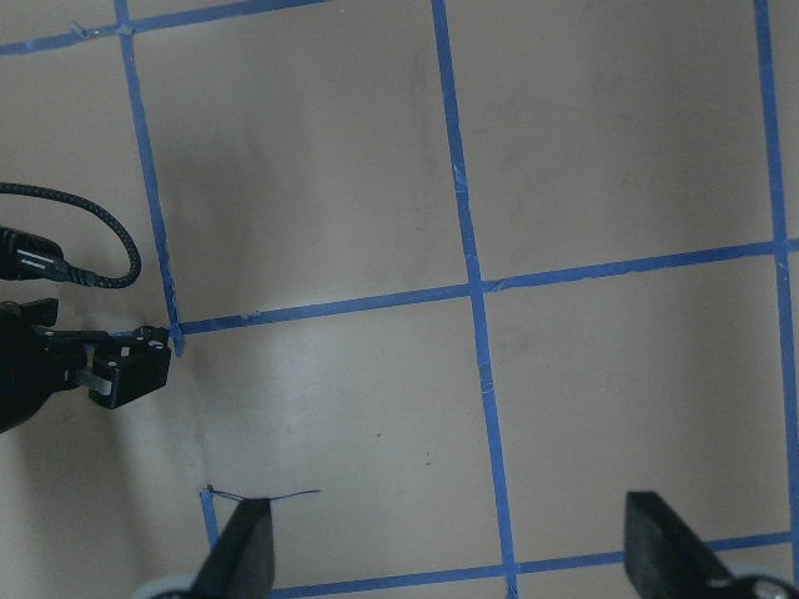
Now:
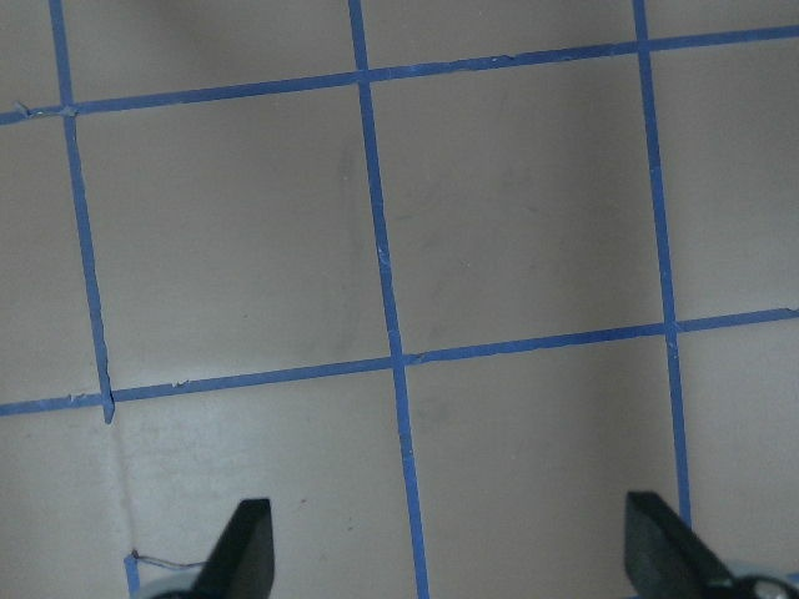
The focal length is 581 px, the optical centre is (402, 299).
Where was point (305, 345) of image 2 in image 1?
[377, 272]
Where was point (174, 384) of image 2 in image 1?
[243, 316]
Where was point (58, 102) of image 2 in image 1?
[114, 21]
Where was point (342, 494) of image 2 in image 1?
[419, 429]
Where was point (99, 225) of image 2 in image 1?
[161, 150]
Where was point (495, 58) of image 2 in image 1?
out of view
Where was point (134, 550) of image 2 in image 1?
[209, 485]
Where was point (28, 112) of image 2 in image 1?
[84, 33]
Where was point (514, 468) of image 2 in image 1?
[603, 402]
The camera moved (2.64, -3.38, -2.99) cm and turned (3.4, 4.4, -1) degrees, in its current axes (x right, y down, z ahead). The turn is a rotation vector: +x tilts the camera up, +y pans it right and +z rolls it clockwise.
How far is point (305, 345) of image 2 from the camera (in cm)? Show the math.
Same point in image 1: (377, 272)
Lens distortion: small
Corrected for the turn = (377, 272) rotated by (-3.4, -4.4, 1) degrees = (332, 306)
Disparity in y = 306 - 345 = -39 px
Pixels from centre = 306 - 299 = 7 px
Depth = (focal length · move down - pixels from centre · move ahead) / disparity = (581 · (-3.38) - 7 · (-2.99)) / (-39) = (-1963.78 - (-20.93)) / (-39) = -1942.85 / (-39) = 49.8 cm
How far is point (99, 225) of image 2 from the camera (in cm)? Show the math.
Same point in image 1: (161, 150)
Lens distortion: small
Corrected for the turn = (161, 150) rotated by (-3.4, -4.4, 1) degrees = (113, 177)
Disparity in y = 177 - 225 = -48 px
Pixels from centre = 177 - 299 = -122 px
Depth = (focal length · move down - pixels from centre · move ahead) / disparity = (581 · (-3.38) - (-122) · (-2.99)) / (-48) = (-1963.78 - 364.78) / (-48) = -2328.56 / (-48) = 48.5 cm
